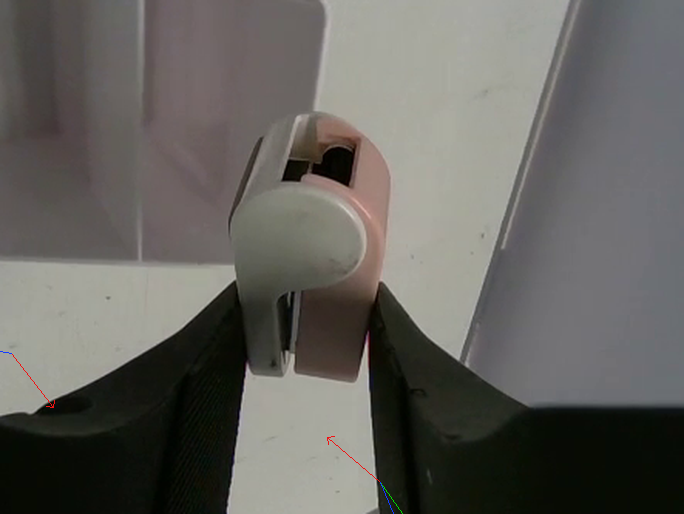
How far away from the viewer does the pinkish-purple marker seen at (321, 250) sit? approximately 0.119 metres
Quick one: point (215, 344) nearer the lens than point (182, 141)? yes
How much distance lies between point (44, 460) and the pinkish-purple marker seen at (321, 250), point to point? approximately 0.076 metres
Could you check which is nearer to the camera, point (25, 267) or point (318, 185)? point (318, 185)
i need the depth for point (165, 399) approximately 0.079 metres
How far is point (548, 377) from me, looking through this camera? approximately 0.559 metres
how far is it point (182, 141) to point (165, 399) approximately 0.200 metres
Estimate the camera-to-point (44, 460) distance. approximately 0.047 metres
